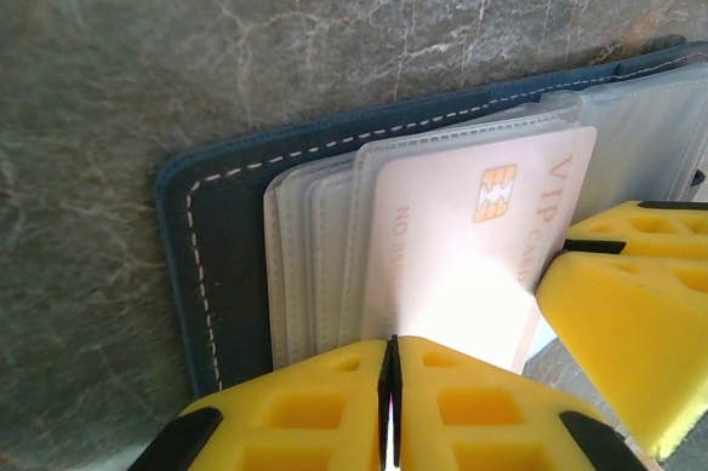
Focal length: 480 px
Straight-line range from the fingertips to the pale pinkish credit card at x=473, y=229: 30mm.
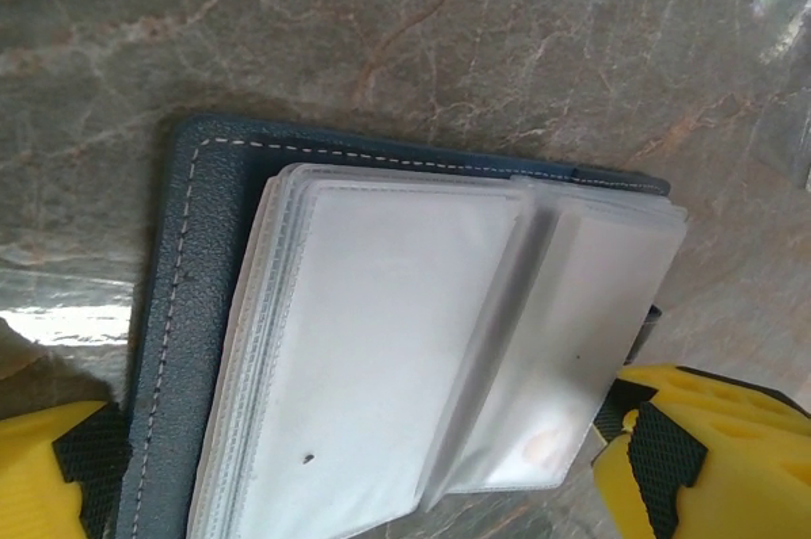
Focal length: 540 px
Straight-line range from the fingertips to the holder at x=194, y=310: 37mm.
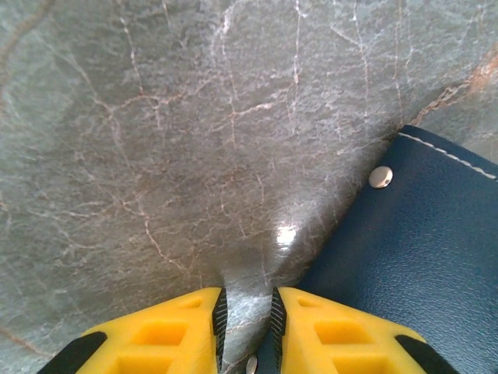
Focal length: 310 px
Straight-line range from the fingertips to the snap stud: 54mm.
